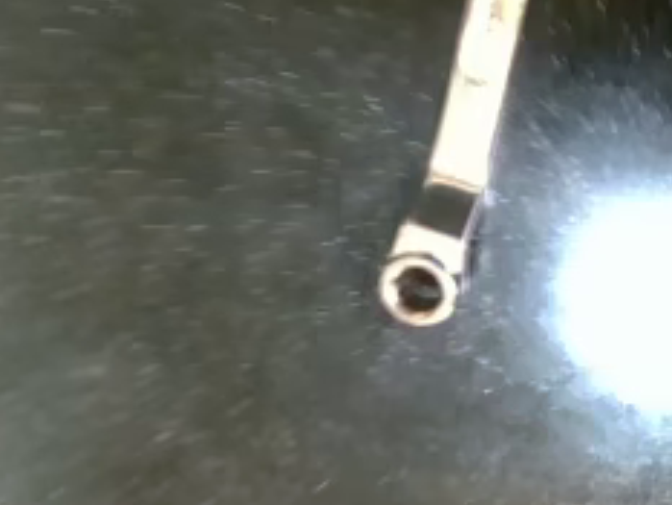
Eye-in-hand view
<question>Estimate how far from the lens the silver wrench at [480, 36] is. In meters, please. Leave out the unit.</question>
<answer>0.21</answer>
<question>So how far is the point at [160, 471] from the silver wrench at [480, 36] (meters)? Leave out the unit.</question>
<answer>0.16</answer>
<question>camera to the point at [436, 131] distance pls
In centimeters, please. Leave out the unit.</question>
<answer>22</answer>
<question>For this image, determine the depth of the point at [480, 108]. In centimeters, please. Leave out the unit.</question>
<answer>21</answer>
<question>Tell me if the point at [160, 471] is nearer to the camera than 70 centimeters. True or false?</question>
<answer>True.</answer>
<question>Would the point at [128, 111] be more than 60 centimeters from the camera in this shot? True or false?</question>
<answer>False.</answer>
